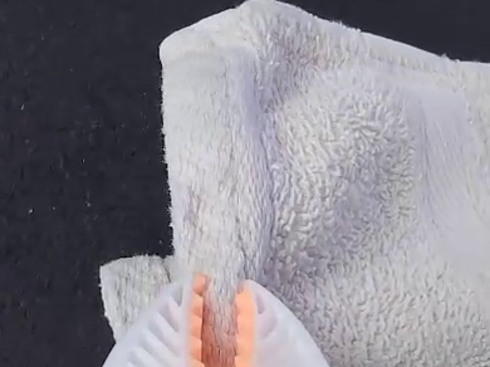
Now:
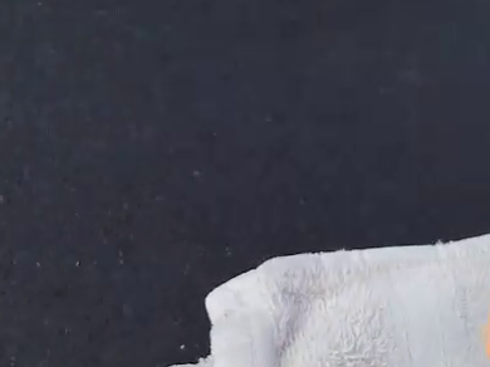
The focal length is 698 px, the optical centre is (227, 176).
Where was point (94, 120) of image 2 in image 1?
[50, 6]
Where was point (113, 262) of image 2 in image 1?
[81, 203]
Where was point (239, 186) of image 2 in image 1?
hidden
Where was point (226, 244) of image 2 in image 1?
hidden
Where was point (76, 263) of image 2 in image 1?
[31, 208]
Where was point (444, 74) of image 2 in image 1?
out of view
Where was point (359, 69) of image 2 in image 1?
out of view
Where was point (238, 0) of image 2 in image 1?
out of view
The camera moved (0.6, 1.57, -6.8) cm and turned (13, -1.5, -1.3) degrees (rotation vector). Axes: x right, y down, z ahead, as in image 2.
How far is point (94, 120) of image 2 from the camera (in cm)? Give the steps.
In image 1: (50, 6)
Lens distortion: too large to triangulate
Depth by eye ≈ 25.8 cm
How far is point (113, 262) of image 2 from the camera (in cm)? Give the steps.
In image 1: (81, 203)
Lens distortion: small
Corrected for the turn = (81, 203) rotated by (-13, 1.5, 1.3) degrees = (93, 362)
Disparity in y = 362 - 262 = 100 px
Pixels from centre = 362 - 176 = 186 px
Depth = (focal length × move down - pixels from centre × move ahead) / disparity = (698 × 1.57 - 186 × (-6.8)) / 100 = (1095.86 - (-1264.8)) / 100 = 2360.66 / 100 = 23.6 cm
